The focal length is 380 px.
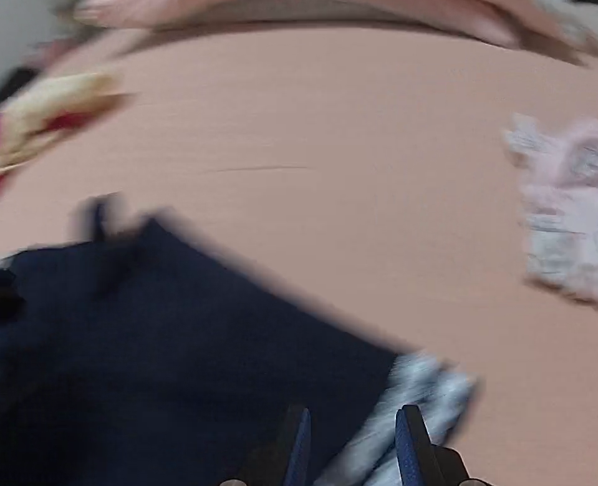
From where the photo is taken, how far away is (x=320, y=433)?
146mm

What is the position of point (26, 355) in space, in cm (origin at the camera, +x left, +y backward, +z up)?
(17.2, -18.7, -5.7)

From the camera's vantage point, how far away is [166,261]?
228 millimetres

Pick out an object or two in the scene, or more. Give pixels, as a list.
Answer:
- striped hem (427,402)

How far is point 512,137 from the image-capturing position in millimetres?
271

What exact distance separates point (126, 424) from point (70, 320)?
0.083 m

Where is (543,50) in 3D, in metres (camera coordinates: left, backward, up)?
(-0.349, -0.450, 0.319)

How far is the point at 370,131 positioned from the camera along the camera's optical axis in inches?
12.17

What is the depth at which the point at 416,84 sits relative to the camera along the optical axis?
1.209 feet

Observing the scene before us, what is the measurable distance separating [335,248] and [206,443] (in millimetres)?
129

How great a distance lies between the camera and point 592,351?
0.489 ft

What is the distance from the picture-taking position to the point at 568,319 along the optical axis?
165mm

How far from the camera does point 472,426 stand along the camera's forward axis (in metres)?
0.140

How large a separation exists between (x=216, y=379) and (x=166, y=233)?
0.109 metres

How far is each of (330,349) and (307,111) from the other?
9.72 inches

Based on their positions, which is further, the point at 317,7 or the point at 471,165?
the point at 317,7

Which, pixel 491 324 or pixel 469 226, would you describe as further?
pixel 469 226

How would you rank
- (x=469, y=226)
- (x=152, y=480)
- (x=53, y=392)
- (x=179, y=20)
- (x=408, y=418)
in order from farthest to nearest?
1. (x=179, y=20)
2. (x=469, y=226)
3. (x=53, y=392)
4. (x=152, y=480)
5. (x=408, y=418)
